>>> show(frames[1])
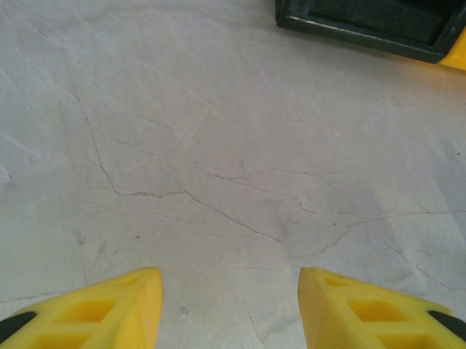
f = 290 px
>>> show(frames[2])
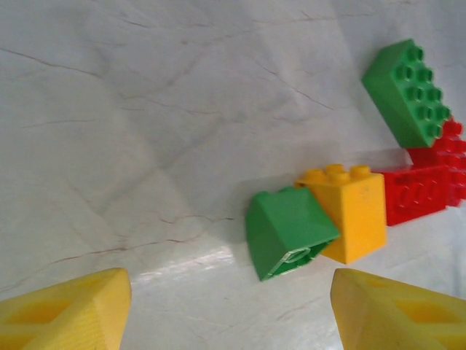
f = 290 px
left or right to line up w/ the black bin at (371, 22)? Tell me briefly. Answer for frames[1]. Should be right.
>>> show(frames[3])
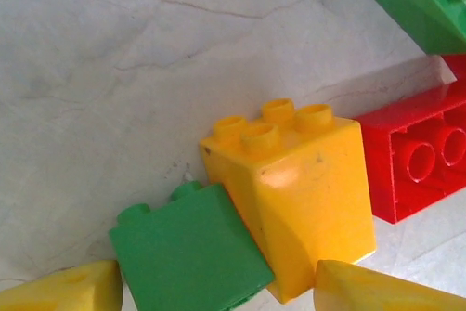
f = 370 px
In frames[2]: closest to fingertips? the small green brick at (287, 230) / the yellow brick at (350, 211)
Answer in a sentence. Closest is the small green brick.
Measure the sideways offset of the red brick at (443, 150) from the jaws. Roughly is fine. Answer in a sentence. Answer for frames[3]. I'd say 74 millimetres to the right.
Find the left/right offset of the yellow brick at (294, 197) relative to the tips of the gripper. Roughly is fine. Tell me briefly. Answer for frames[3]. For the yellow brick at (294, 197): 18 millimetres to the right.
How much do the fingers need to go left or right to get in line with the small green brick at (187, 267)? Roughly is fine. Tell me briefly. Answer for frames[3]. 7 millimetres to the left.
